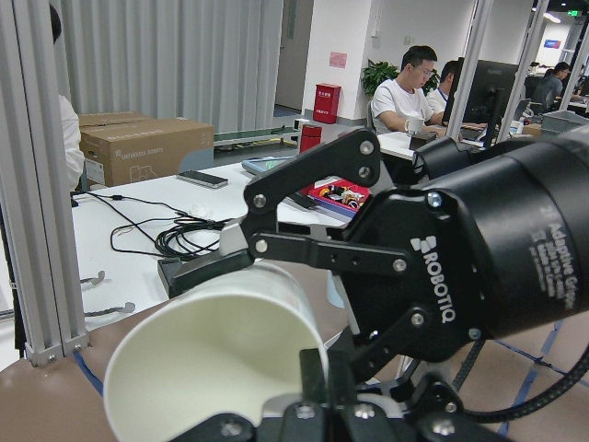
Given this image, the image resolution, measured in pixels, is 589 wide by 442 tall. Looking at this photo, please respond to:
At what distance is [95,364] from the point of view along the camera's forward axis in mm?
532

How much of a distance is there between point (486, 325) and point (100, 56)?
12.494 feet

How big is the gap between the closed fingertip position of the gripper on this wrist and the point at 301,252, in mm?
49

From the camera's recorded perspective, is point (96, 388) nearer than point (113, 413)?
No

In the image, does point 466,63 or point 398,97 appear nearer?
point 466,63

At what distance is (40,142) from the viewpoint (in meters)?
0.428

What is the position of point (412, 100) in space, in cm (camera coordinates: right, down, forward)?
(74.7, -78.5, 274.9)

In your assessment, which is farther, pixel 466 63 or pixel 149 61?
pixel 149 61

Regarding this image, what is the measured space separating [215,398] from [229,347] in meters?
0.027

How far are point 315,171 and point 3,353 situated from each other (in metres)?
0.678

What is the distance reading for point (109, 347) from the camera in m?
0.560

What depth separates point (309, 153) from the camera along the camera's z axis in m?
0.172

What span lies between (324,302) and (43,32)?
53.1cm

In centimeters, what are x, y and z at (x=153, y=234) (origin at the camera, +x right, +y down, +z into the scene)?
(-34.9, 2.8, 104.0)

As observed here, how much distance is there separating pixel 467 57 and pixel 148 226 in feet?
3.283

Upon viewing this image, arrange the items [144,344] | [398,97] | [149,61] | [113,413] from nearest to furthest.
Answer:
[113,413], [144,344], [398,97], [149,61]

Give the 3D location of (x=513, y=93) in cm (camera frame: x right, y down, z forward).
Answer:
(87.2, -52.2, 171.9)

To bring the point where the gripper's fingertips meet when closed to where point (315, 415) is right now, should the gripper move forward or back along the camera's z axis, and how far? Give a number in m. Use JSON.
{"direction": "back", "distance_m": 0.048}

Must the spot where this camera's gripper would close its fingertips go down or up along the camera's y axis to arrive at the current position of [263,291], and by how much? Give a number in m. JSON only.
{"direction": "up", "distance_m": 0.032}

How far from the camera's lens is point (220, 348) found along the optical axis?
0.691 feet

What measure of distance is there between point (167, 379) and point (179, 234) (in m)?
0.887

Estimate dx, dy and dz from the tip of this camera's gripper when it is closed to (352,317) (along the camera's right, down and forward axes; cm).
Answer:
(1.2, -1.6, 2.8)

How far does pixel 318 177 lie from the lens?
0.572ft

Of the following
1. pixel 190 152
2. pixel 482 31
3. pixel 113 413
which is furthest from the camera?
pixel 190 152

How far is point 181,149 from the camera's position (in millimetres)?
3192

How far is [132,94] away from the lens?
3646 mm

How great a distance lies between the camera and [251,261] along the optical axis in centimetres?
18.3
